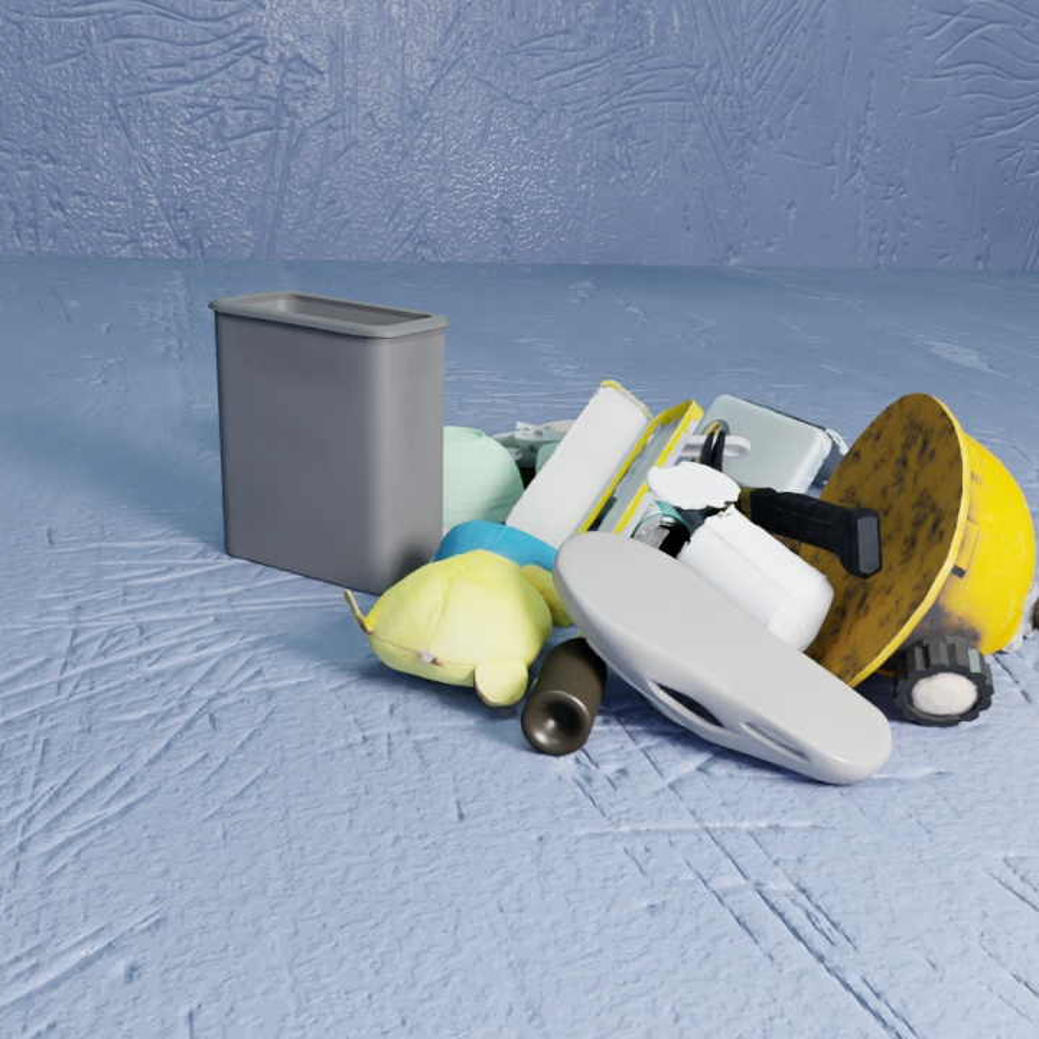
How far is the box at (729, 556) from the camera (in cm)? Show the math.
Endpoints: (651, 469), (817, 635)
True size ≈ 17.1 cm
Size in pixels = √((817 - 651)² + (635 - 469)²) = 235 px
Focal length ≈ 1320 px
Distance from the camera = focal length × true size / size in pixels = 1320 × 17.1 / 235 = 96.1 cm
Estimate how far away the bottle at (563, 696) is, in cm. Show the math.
Endpoints: (583, 637), (541, 753)
True size ≈ 8.5 cm
Size in pixels = √((583 - 541)² + (753 - 637)²) = 123 px
Distance from the camera = focal length × true size / size in pixels = 1320 × 8.5 / 123 = 91.2 cm
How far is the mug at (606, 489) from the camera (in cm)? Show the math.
Endpoints: (532, 468), (635, 468)
True size ≈ 10.2 cm
Size in pixels = 635 - 532 = 103 px
Distance from the camera = focal length × true size / size in pixels = 1320 × 10.2 / 103 = 130.7 cm
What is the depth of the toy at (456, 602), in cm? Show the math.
Endpoints: (376, 655), (555, 549)
True size ≈ 15.3 cm
Size in pixels = √((555 - 376)² + (655 - 549)²) = 208 px
Distance from the camera = focal length × true size / size in pixels = 1320 × 15.3 / 208 = 97.1 cm
